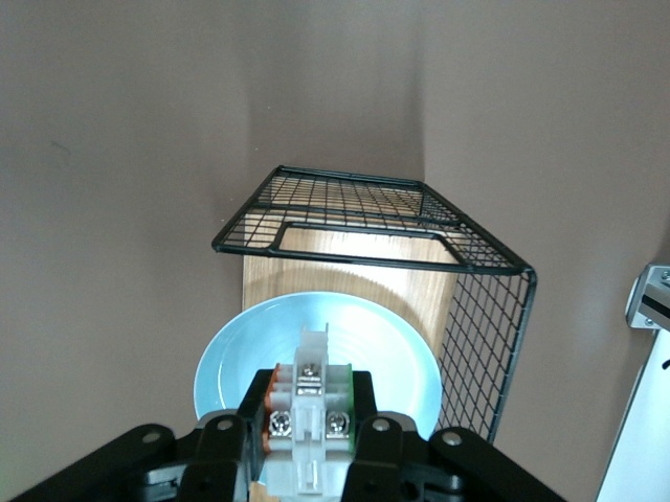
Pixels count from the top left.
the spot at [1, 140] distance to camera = 40.5 cm
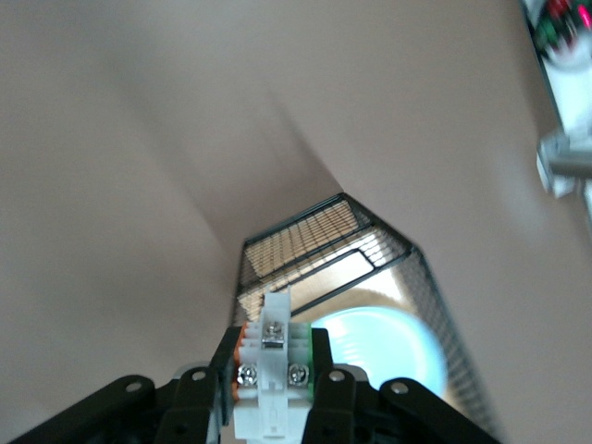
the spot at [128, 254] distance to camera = 48.9 cm
